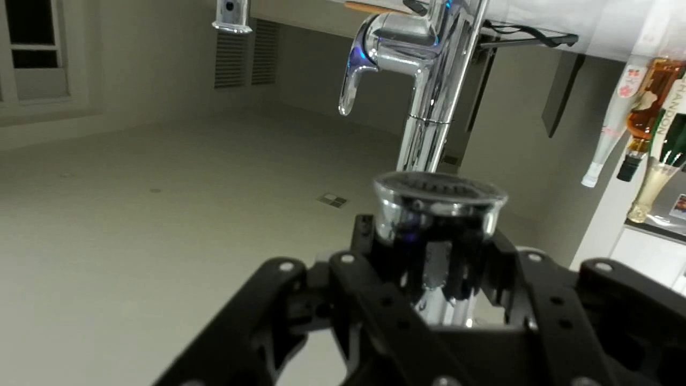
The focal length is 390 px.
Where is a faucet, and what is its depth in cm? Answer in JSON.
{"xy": [420, 44], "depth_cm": 30.4}
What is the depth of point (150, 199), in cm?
379.2
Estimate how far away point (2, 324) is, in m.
2.217
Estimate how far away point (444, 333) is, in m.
0.094
